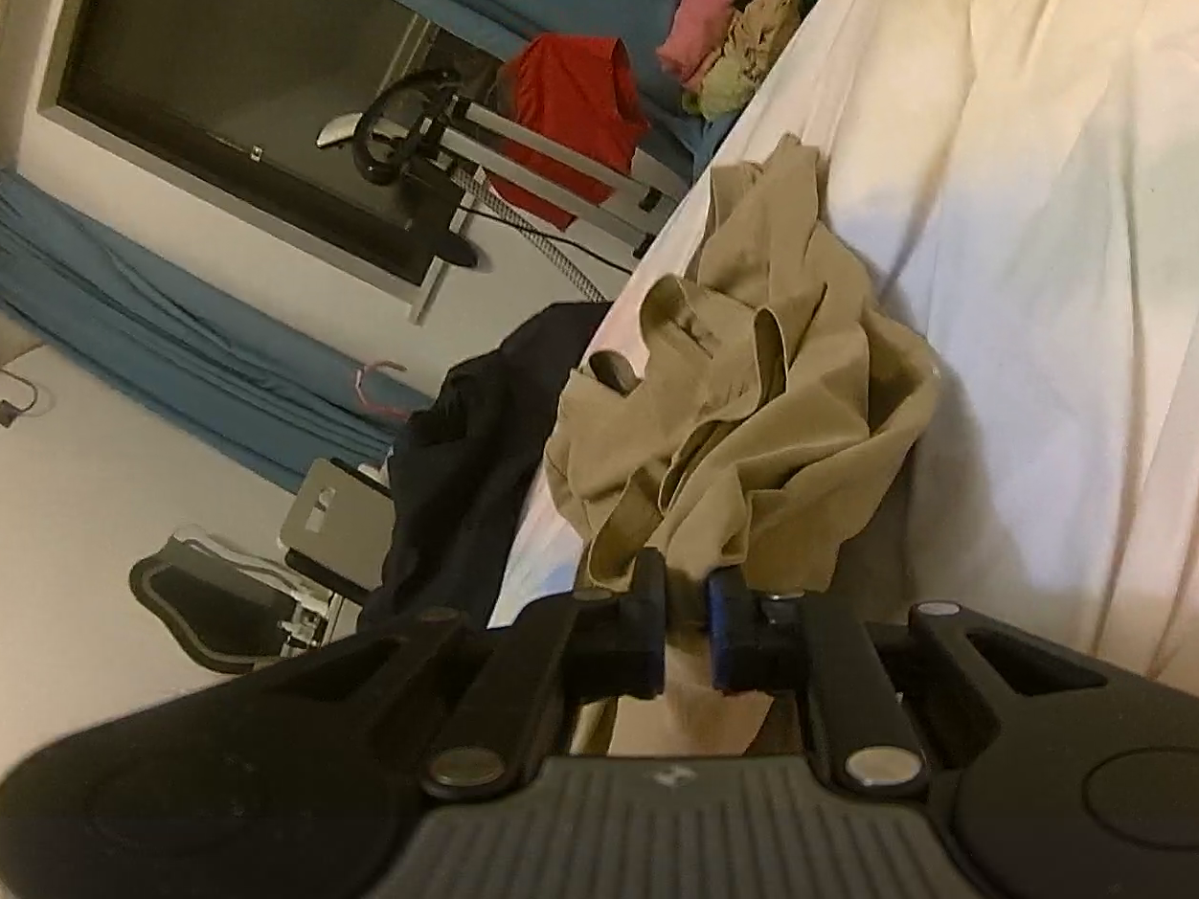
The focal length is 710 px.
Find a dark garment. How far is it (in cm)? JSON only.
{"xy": [465, 458], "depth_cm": 60.7}
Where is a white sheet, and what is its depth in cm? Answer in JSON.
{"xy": [1115, 86], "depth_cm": 22.5}
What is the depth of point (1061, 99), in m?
0.254
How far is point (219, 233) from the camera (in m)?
1.635
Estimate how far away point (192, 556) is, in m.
1.526
